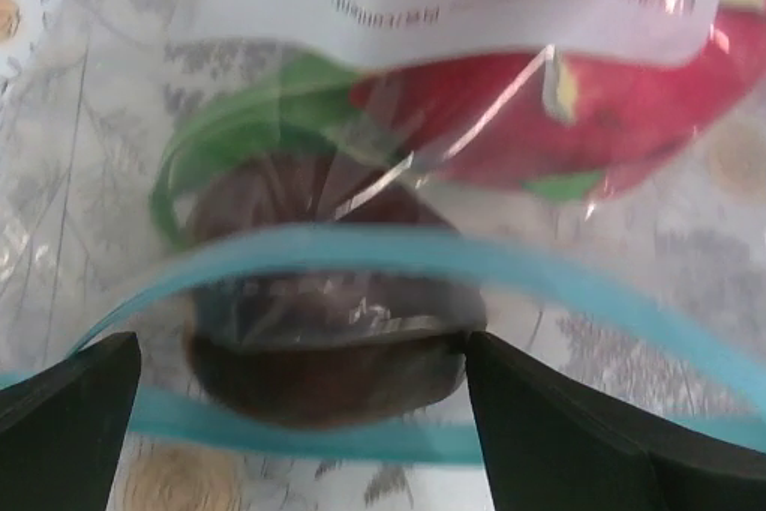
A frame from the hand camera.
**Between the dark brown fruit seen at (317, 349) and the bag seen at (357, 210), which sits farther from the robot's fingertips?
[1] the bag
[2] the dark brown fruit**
1

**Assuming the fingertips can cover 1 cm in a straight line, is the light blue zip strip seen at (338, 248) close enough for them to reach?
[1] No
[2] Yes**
1

